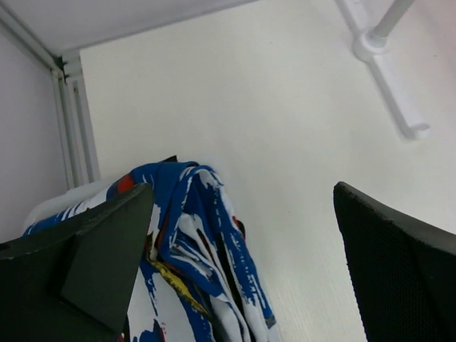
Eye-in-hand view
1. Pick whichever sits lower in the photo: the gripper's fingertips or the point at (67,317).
the point at (67,317)
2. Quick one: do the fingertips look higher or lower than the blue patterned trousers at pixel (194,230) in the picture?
higher
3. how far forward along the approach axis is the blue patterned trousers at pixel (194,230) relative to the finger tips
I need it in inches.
2.3
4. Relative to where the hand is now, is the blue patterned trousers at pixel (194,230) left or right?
left
